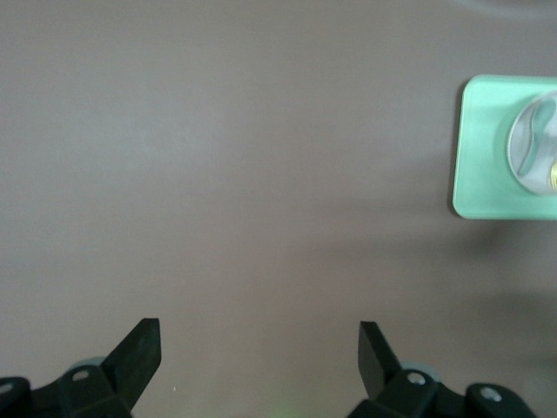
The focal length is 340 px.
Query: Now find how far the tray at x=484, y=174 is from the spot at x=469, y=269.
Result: About 7.6 in.
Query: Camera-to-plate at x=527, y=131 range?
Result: About 24.8 in.
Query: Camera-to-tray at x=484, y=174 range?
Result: About 25.7 in.
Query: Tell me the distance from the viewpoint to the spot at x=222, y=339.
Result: About 26.4 in.
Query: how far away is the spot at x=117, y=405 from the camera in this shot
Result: About 3.5 in.
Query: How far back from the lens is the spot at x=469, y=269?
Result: About 26.8 in.
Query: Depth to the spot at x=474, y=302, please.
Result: About 27.2 in.
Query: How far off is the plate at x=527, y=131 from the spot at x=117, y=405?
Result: About 30.3 in.
